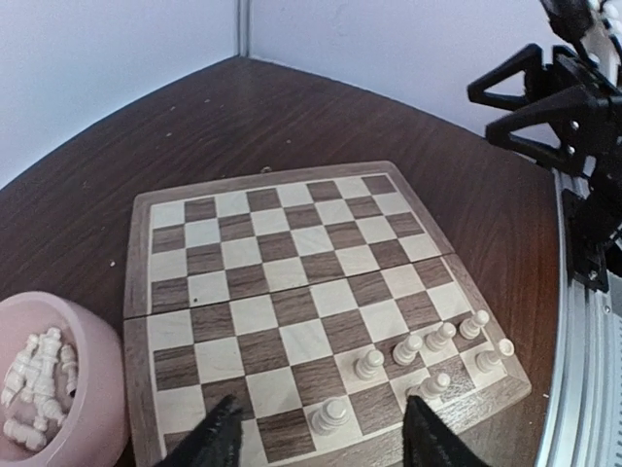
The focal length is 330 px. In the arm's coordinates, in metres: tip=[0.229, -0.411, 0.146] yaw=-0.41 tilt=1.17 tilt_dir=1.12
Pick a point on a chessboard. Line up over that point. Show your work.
Chessboard: pixel (268, 279)
Going straight down, the gripper lands at: (305, 449)
Gap right in the picture ≈ -0.034 m
Gap up in the picture ≈ 0.124 m
Picture right, in the arm's axes = (cos(yaw), sin(yaw)) = (cos(-0.41), sin(-0.41)) = (0.917, -0.399)
Picture up, in the arm's axes = (-sin(yaw), cos(yaw)) = (0.399, 0.917)
Move = gap right × picture right + gap up × picture up = -0.034 × (0.917, -0.399) + 0.124 × (0.399, 0.917) = (0.018, 0.127) m
Goal = tip + move = (0.229, -0.411) + (0.018, 0.127) = (0.247, -0.284) m
Length of the move = √(0.018² + 0.127²) = 0.128 m
Lined up before the move (within 0.02 m)? 0.128 ≥ 0.02, so no
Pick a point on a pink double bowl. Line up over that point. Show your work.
Pink double bowl: pixel (91, 438)
Going straight down, the gripper lands at: (305, 449)
Gap right in the picture ≈ -0.137 m
Gap up in the picture ≈ -0.018 m, after correcting for the viewing angle (in raw pixels, the point is above the landing spot)
Picture right, in the arm's axes = (cos(yaw), sin(yaw)) = (cos(-0.41), sin(-0.41)) = (0.917, -0.399)
Picture up, in the arm's axes = (-sin(yaw), cos(yaw)) = (0.399, 0.917)
Move = gap right × picture right + gap up × picture up = -0.137 × (0.917, -0.399) + (-0.018) × (0.399, 0.917) = (-0.133, 0.038) m
Goal = tip + move = (0.229, -0.411) + (-0.133, 0.038) = (0.096, -0.373) m
Length of the move = √((-0.133)² + 0.038²) = 0.138 m
Lined up before the move (within 0.02 m)? 0.138 ≥ 0.02, so no
